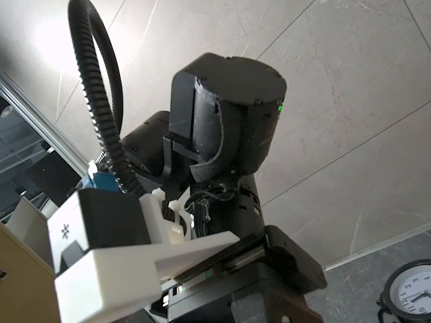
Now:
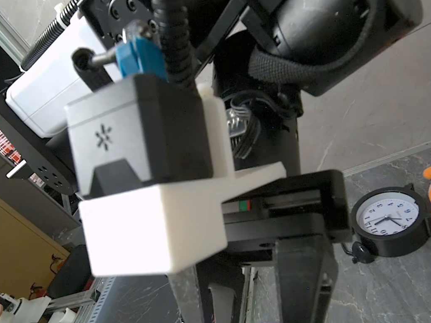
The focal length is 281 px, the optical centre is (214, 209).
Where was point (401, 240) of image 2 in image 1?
out of view
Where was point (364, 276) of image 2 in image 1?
out of view
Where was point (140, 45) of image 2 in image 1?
moved
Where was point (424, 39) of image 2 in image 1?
out of view
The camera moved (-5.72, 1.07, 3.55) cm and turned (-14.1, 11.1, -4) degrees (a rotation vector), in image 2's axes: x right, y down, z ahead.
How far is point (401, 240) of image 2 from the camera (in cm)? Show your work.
In image 1: out of view, so can't triangulate
Depth by eye ≈ 40.5 cm
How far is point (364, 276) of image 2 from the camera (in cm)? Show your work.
In image 1: out of view, so can't triangulate
Depth by eye ≈ 43.3 cm
